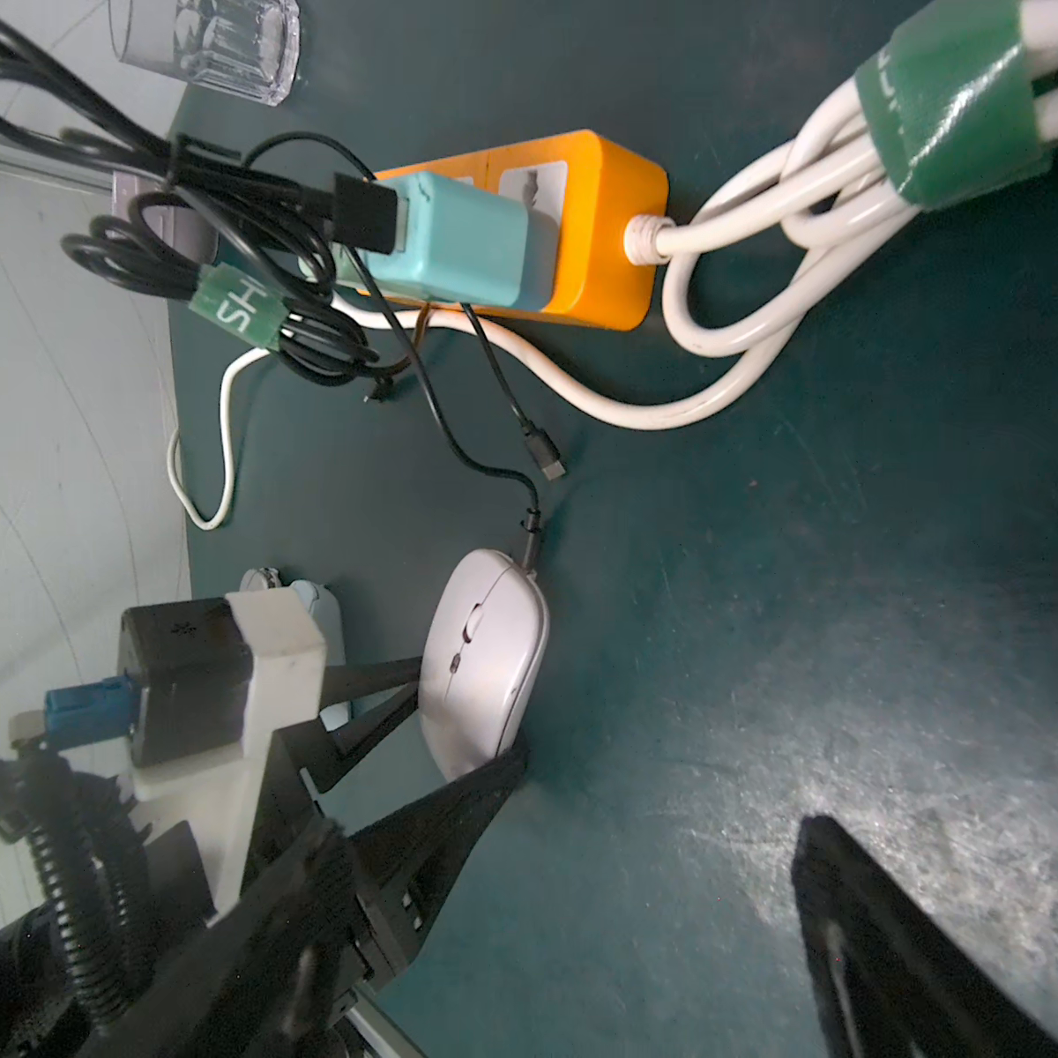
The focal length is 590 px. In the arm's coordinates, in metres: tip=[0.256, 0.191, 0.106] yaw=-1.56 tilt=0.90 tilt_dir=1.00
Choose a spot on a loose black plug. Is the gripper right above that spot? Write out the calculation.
Loose black plug: at (546, 451)
Going straight down, the gripper lands at: (828, 712)
Error right in the picture ≈ -0.102 m
Error up in the picture ≈ 0.072 m
Picture right, in the arm's axes = (cos(yaw), sin(yaw)) = (cos(-1.56), sin(-1.56)) = (0.011, -1.000)
Picture up, in the arm's axes = (-sin(yaw), cos(yaw)) = (1.000, 0.011)
Move = error right × picture right + error up × picture up = -0.102 × (0.011, -1.000) + 0.072 × (1.000, 0.011) = (0.071, 0.103) m
Target = tip + move = (0.256, 0.191) + (0.071, 0.103) = (0.327, 0.294) m
Length of the move = √(0.071² + 0.103²) = 0.125 m
Lined up (within 0.02 m)? 0.125 ≥ 0.02, so no
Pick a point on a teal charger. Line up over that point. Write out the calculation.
Teal charger: at (458, 240)
Going straight down, the gripper lands at: (828, 712)
Error right in the picture ≈ -0.069 m
Error up in the picture ≈ 0.119 m
Picture right, in the arm's axes = (cos(yaw), sin(yaw)) = (cos(-1.56), sin(-1.56)) = (0.011, -1.000)
Picture up, in the arm's axes = (-sin(yaw), cos(yaw)) = (1.000, 0.011)
Move = error right × picture right + error up × picture up = -0.069 × (0.011, -1.000) + 0.119 × (1.000, 0.011) = (0.118, 0.070) m
Target = tip + move = (0.256, 0.191) + (0.118, 0.070) = (0.374, 0.261) m
Length of the move = √(0.118² + 0.070²) = 0.137 m
Lined up to begin with (within 0.02 m)? 0.137 ≥ 0.02, so no
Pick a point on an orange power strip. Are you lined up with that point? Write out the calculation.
Orange power strip: at (603, 231)
Going straight down, the gripper lands at: (828, 712)
Error right in the picture ≈ -0.055 m
Error up in the picture ≈ 0.130 m
Picture right, in the arm's axes = (cos(yaw), sin(yaw)) = (cos(-1.56), sin(-1.56)) = (0.011, -1.000)
Picture up, in the arm's axes = (-sin(yaw), cos(yaw)) = (1.000, 0.011)
Move = error right × picture right + error up × picture up = -0.055 × (0.011, -1.000) + 0.130 × (1.000, 0.011) = (0.129, 0.056) m
Target = tip + move = (0.256, 0.191) + (0.129, 0.056) = (0.385, 0.247) m
Length of the move = √(0.129² + 0.056²) = 0.141 m
Lined up (within 0.02 m)? 0.141 ≥ 0.02, so no
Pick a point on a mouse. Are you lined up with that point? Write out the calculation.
Mouse: at (484, 632)
Going straight down, the gripper lands at: (828, 712)
Error right in the picture ≈ -0.134 m
Error up in the picture ≈ 0.002 m
Picture right, in the arm's axes = (cos(yaw), sin(yaw)) = (cos(-1.56), sin(-1.56)) = (0.011, -1.000)
Picture up, in the arm's axes = (-sin(yaw), cos(yaw)) = (1.000, 0.011)
Move = error right × picture right + error up × picture up = -0.134 × (0.011, -1.000) + 0.002 × (1.000, 0.011) = (0.001, 0.134) m
Target = tip + move = (0.256, 0.191) + (0.001, 0.134) = (0.257, 0.325) m
Length of the move = √(0.001² + 0.134²) = 0.134 m
Lined up (within 0.02 m)? 0.134 ≥ 0.02, so no
